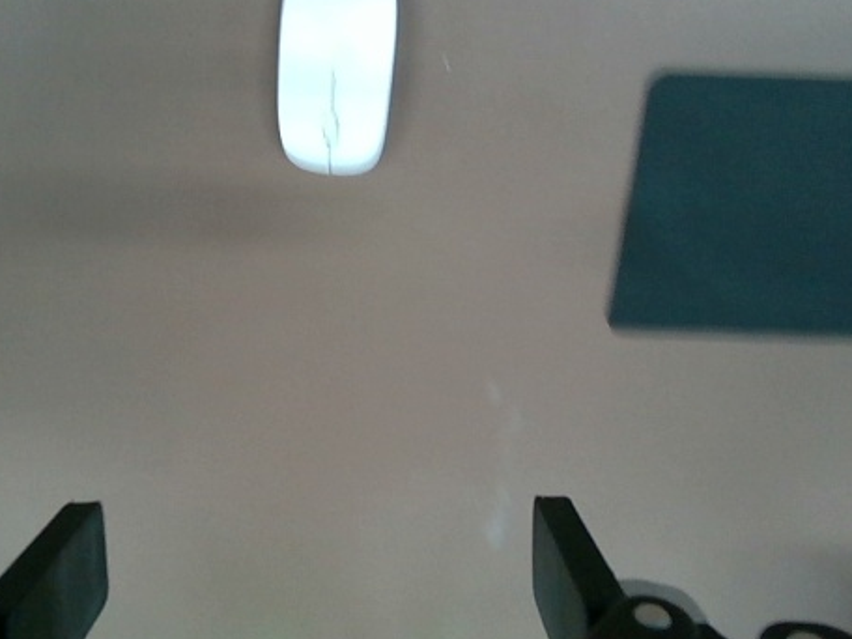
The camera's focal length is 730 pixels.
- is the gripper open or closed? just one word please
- open
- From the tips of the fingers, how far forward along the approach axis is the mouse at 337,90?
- 225 millimeters
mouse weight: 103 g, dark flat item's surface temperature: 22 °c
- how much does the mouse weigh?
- 103 g
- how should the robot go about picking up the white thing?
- grip it gently by its two long sides, since it looks like it might be cracked.
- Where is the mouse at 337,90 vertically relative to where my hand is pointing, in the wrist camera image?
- Up: 120 millimeters
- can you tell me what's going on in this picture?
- a white computer mouse with a crack-like line on it sits near the top of a plain, light brownish-grey surface. there's a flat dark teal item with rounded corners over on the right. two dark gripper fingers poke in from the bottom edge.
